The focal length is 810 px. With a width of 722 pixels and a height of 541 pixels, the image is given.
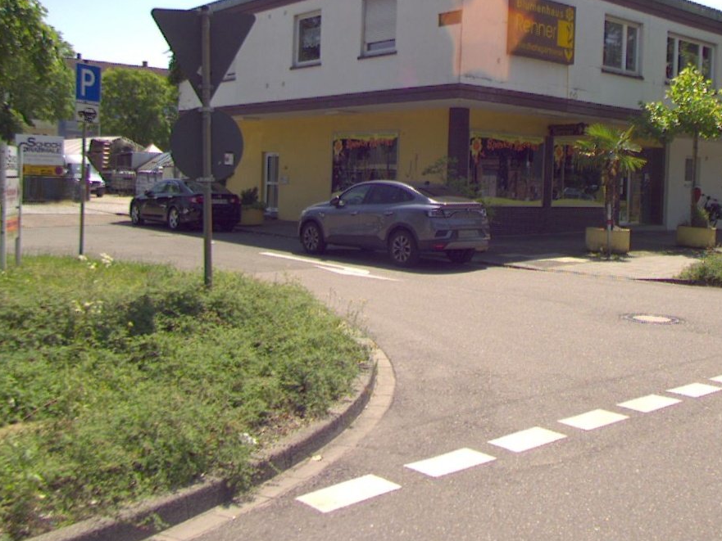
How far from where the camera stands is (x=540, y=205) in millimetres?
22945

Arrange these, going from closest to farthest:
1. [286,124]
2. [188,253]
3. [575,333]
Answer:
[575,333]
[188,253]
[286,124]

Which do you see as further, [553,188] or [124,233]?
[553,188]

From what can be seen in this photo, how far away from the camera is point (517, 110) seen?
71.4 ft

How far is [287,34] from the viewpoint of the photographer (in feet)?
75.7

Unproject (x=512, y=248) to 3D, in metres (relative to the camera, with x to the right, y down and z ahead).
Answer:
(3.41, -0.49, 18.21)

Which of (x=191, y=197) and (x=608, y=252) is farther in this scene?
(x=191, y=197)

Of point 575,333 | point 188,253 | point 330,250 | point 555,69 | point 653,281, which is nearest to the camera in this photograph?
point 575,333

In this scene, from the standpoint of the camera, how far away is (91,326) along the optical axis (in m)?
5.61

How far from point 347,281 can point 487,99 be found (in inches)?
321

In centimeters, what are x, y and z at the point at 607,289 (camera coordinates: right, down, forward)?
(378, 27, 1242)

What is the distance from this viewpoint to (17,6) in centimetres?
1282

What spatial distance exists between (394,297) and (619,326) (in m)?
3.13

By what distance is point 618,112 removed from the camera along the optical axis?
2158cm

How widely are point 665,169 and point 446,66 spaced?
12170 millimetres

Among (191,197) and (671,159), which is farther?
(671,159)

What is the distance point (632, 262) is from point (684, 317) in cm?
617

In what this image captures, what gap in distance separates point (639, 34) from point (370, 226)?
1132 cm

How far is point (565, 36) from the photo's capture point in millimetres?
19625

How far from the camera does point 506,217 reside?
22110 mm

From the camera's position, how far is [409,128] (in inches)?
871

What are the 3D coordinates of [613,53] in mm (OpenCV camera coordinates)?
(7008, -5774, 21985)

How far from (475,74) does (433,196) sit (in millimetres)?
4333
